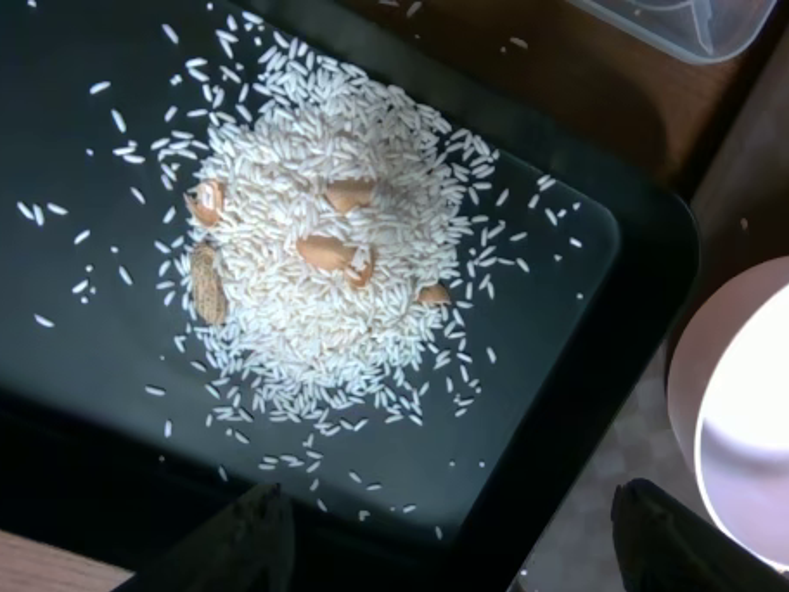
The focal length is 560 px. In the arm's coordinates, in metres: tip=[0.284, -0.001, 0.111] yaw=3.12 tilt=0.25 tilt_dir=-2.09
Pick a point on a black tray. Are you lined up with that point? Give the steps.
Black tray: at (38, 464)
Going straight down, the gripper lands at: (409, 329)
Error right in the picture ≈ -0.131 m
Error up in the picture ≈ -0.044 m
Picture right, in the arm's axes = (cos(yaw), sin(yaw)) = (cos(3.12), sin(3.12)) = (-1.000, 0.022)
Picture up, in the arm's axes = (-sin(yaw), cos(yaw)) = (-0.022, -1.000)
Move = error right * picture right + error up * picture up = -0.131 * (-1.000, 0.022) + (-0.044) * (-0.022, -1.000) = (0.132, 0.041) m
Goal = tip + move = (0.284, -0.001) + (0.132, 0.041) = (0.416, 0.040) m
Distance to move = sqrt(0.132^2 + 0.041^2) = 0.138 m
Lined up (within 0.02 m)? 0.138 >= 0.02, so no
